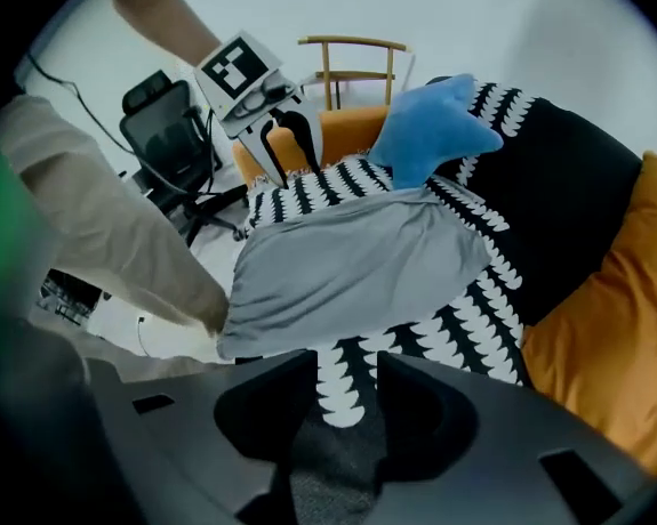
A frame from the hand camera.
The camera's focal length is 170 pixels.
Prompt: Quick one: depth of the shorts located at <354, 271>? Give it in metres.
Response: 0.270 m, roughly.

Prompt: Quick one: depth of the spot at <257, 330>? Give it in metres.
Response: 0.253 m, roughly.

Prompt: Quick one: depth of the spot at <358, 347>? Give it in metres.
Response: 0.205 m, roughly.

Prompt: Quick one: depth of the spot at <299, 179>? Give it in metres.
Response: 0.494 m, roughly.

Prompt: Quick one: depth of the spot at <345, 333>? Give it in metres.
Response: 0.219 m, roughly.

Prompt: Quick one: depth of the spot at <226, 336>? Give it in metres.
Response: 0.262 m, roughly.

